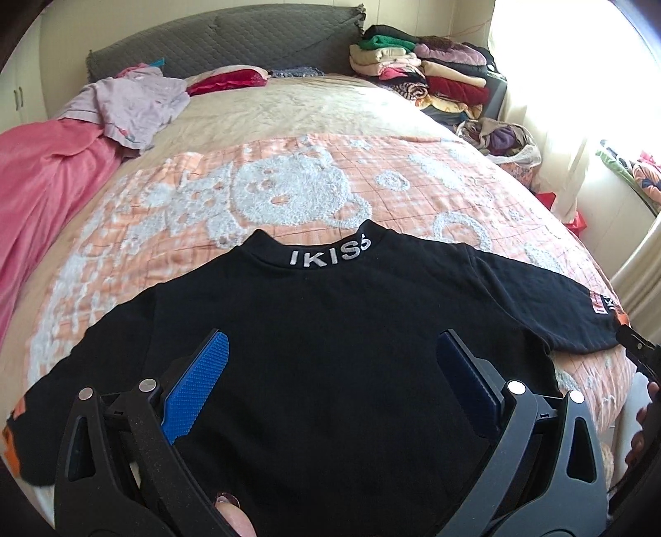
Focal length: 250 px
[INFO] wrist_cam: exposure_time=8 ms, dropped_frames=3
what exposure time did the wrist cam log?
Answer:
8 ms
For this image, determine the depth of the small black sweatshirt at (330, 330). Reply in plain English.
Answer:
The small black sweatshirt at (330, 330) sits about 21.3 cm away.
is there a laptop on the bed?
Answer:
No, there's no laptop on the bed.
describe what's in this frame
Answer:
A black long-sleeved top is spread out on a bed with a peach and white patterned cover, with gripper jaws in the foreground and piles of clothes behind.
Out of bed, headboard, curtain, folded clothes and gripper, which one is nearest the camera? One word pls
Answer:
Gripper
